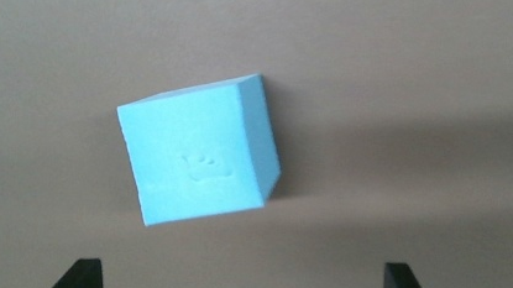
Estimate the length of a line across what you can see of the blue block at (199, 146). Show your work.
Actual size ≈ 6.1 cm
Endpoints: (188, 88), (213, 214)
Apparent size = sqrt((213 - 188)^2 + (214 - 88)^2) = 128 px
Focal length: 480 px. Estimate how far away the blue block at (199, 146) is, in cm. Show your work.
Distance = focal length * actual size / apparent size = 480 * 6.1 / 128 = 22.9 cm
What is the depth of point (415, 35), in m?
0.266
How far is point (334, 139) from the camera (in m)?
0.279
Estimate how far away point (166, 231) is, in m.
0.299
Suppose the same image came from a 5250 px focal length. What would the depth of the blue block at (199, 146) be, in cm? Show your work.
Distance = focal length * actual size / apparent size = 5250 * 6.1 / 128 = 250.2 cm
